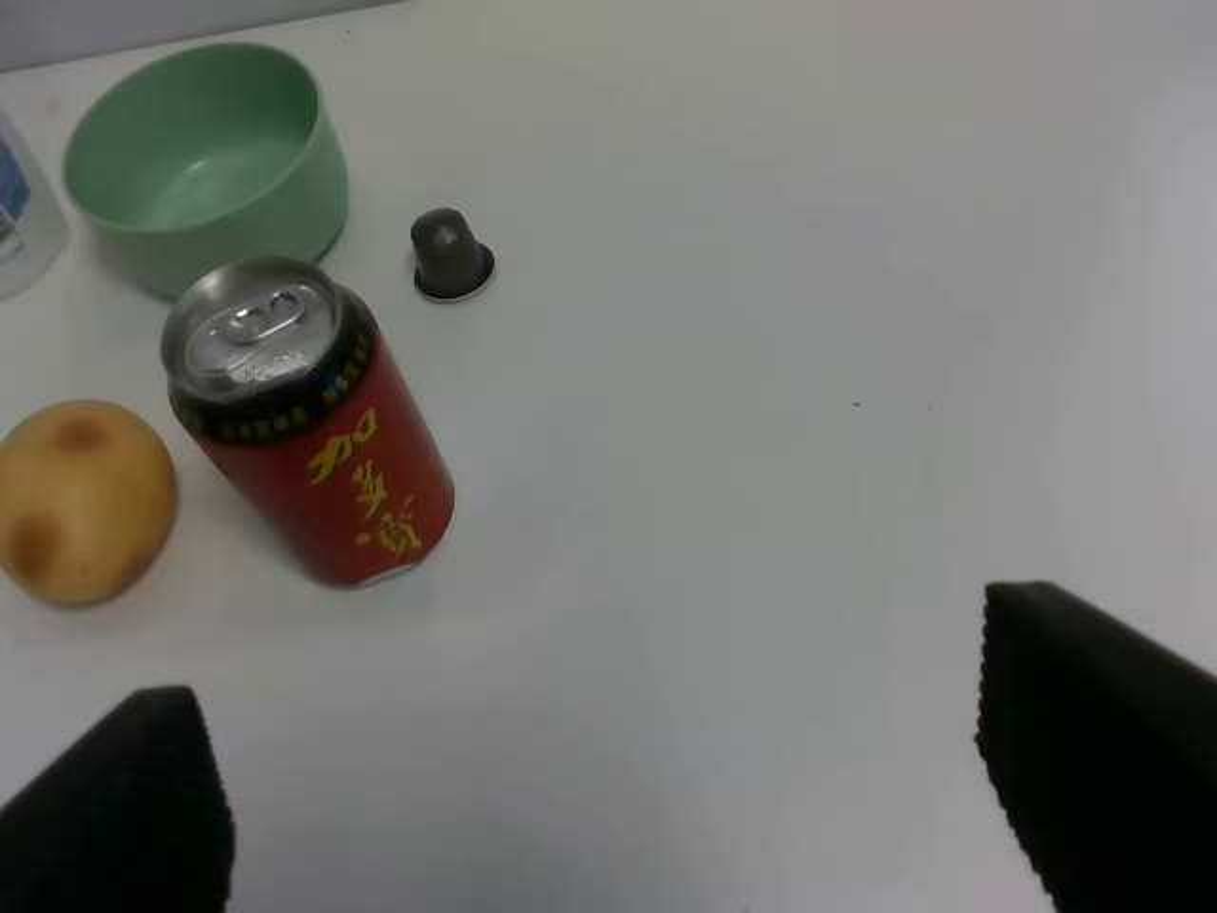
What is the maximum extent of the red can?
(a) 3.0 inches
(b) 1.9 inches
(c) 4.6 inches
c
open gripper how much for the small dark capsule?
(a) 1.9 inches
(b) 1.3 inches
b
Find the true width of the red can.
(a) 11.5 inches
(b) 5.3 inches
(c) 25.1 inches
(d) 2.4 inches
d
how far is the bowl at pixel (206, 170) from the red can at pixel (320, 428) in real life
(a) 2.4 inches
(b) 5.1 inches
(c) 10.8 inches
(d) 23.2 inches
c
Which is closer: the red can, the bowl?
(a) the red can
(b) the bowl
a
